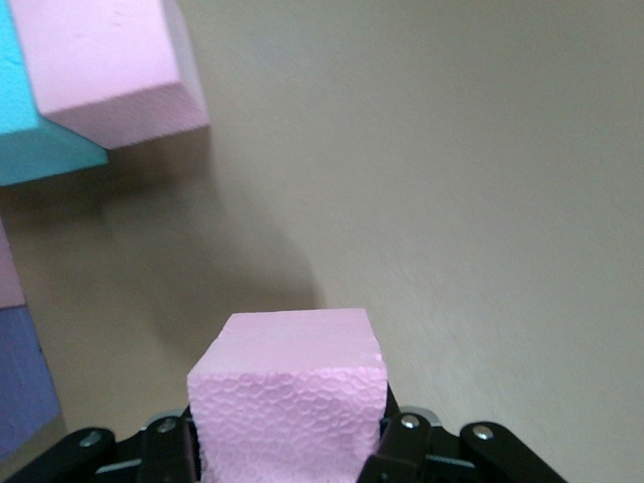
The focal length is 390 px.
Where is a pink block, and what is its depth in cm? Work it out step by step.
Pixel: (287, 389)
Edges: (189, 395), (385, 395)
Size in pixels = 385 - 189 = 196 px
Physical size: about 5.5 cm
Depth = focal length * physical size / size in pixels = 390 * 5.5 / 196 = 10.9 cm
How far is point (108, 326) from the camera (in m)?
0.21
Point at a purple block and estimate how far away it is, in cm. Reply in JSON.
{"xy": [30, 405], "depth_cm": 19.6}
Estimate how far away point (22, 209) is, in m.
0.21
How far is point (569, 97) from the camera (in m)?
0.24
